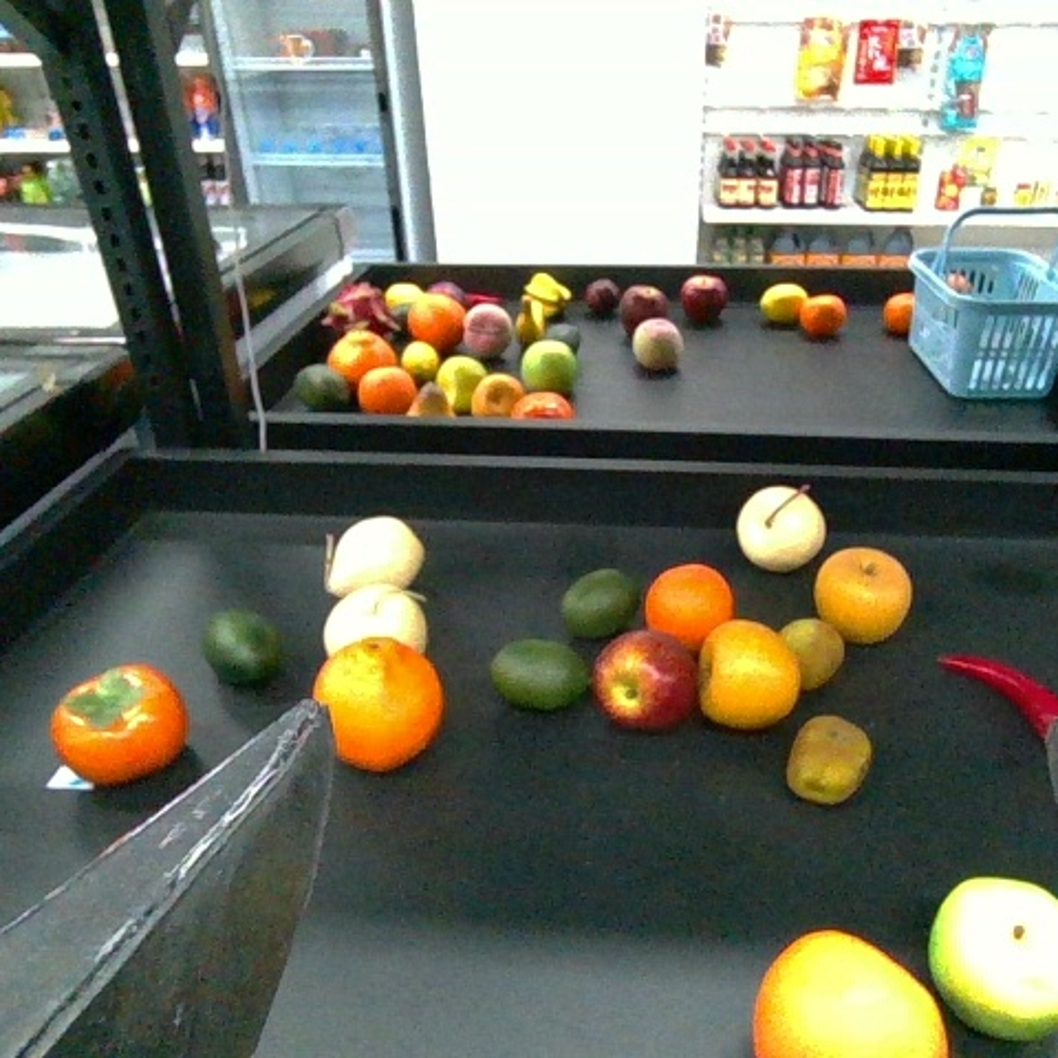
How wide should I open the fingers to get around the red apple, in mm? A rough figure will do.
Approx. 82 millimetres
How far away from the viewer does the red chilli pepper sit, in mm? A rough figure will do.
Approx. 745 millimetres
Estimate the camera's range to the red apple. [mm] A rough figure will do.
Approx. 677 millimetres
